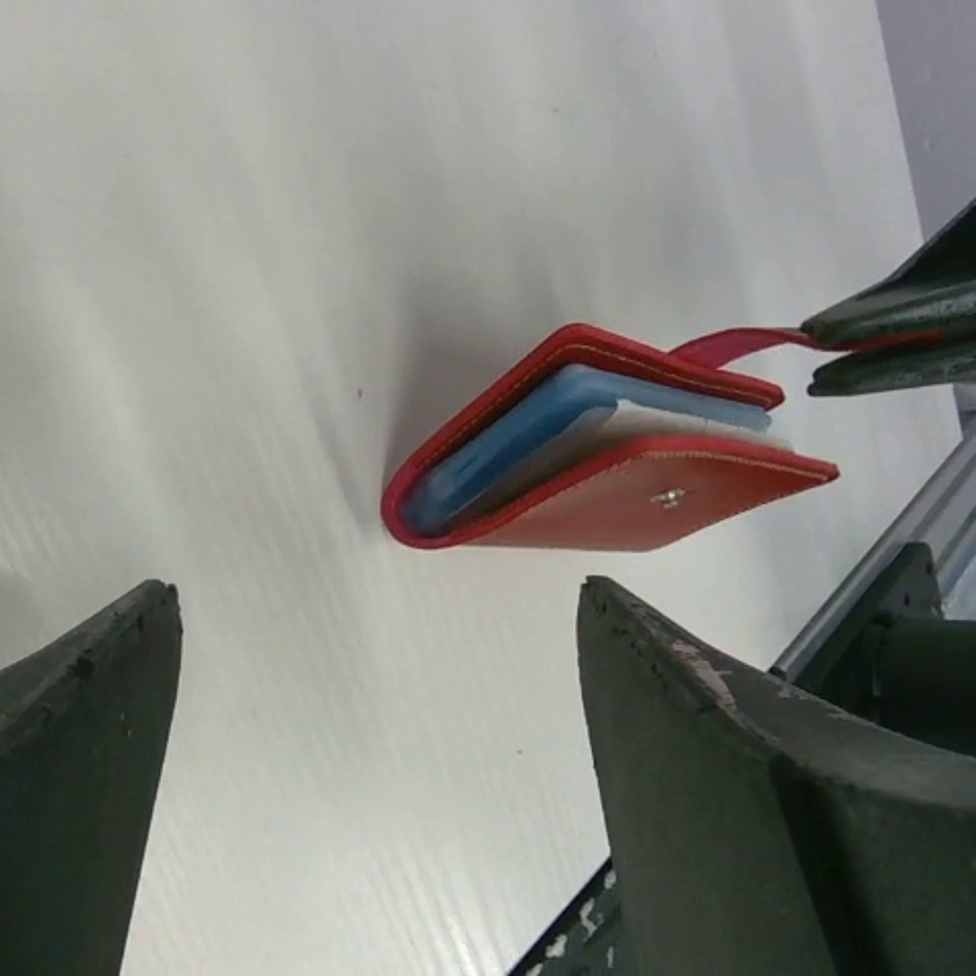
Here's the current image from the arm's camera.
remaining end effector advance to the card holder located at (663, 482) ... 0.06 m
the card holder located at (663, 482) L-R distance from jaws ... 0.07 m right
